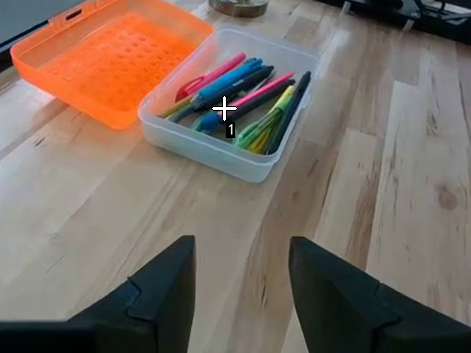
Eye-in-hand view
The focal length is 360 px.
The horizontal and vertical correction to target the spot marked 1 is 0.2 centimeters left and 1.4 centimeters up.
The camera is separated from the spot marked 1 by 35.4 centimeters.
